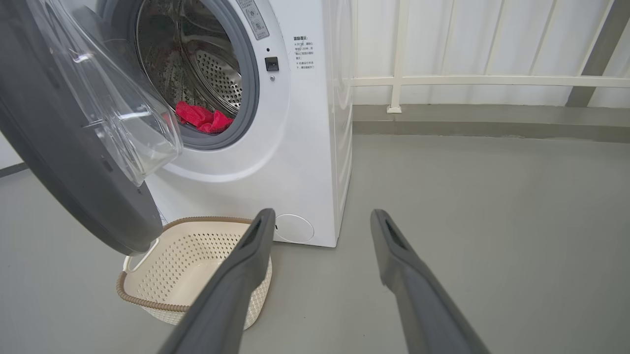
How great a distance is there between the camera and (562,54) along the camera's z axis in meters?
1.011

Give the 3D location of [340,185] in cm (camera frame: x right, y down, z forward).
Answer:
(6.9, -3.2, 64.5)

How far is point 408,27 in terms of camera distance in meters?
1.113

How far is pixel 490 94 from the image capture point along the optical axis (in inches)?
49.35

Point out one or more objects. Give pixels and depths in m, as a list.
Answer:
- cream basket (187, 256): 0.660 m
- washing machine (300, 162): 0.507 m
- white railing (472, 81): 1.135 m
- low kerb (492, 117): 1.122 m

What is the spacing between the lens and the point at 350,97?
76.8cm

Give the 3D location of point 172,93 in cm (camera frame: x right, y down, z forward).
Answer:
(-41.9, -30.7, 70.5)

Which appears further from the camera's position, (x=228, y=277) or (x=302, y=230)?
(x=302, y=230)

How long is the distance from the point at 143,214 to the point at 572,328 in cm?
78.7

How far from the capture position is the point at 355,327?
513mm

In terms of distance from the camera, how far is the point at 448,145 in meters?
1.096

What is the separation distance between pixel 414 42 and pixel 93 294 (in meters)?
1.565

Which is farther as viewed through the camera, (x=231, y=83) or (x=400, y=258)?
(x=231, y=83)

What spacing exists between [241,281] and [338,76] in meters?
0.495

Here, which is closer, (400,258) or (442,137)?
(400,258)

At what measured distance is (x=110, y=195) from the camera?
0.246 metres

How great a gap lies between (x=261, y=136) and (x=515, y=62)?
4.202 feet

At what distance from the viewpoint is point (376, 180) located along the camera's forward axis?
36.83 inches
